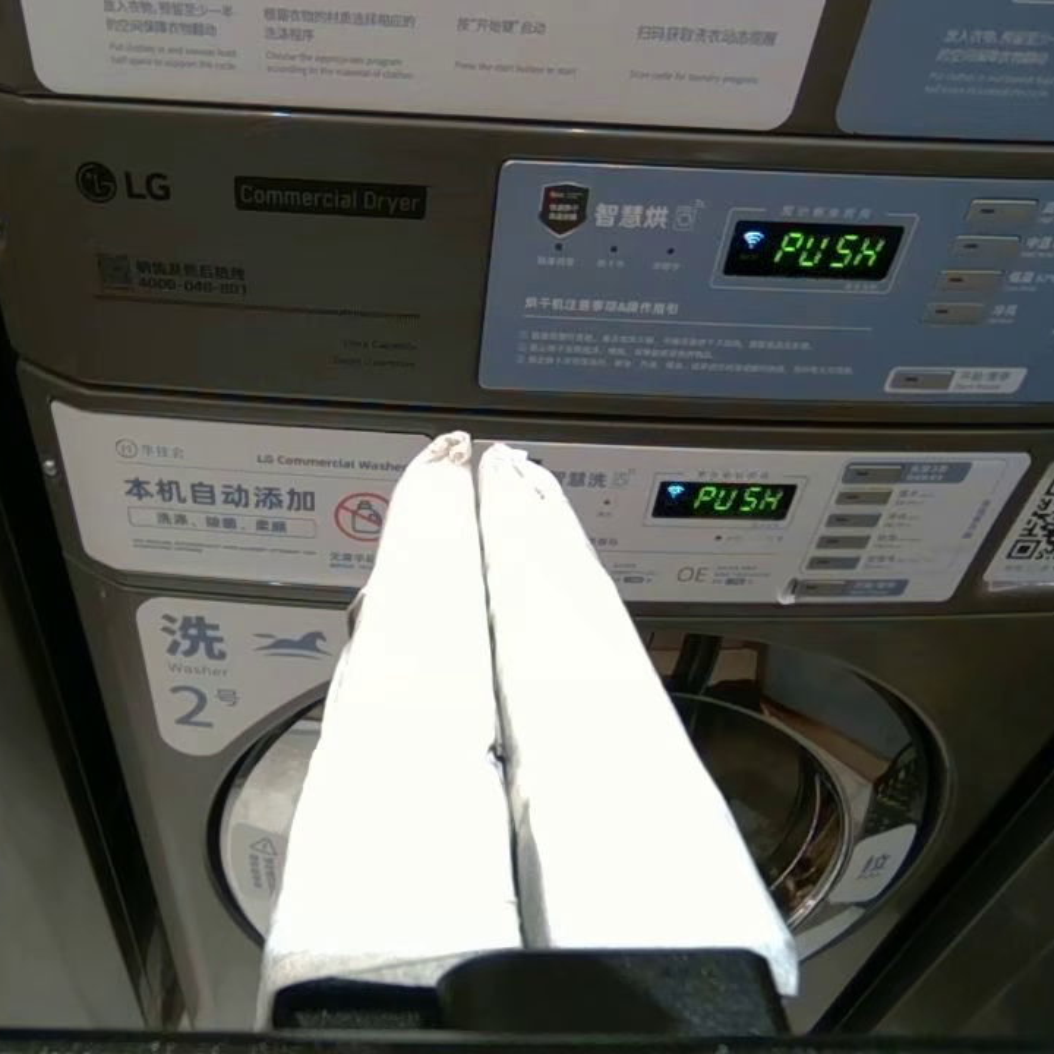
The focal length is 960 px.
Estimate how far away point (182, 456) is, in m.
0.477
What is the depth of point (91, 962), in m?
0.903
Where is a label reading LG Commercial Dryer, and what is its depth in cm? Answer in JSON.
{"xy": [681, 63], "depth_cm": 34.8}
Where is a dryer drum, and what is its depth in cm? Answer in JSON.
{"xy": [804, 737], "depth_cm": 63.3}
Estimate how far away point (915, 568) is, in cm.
52.0
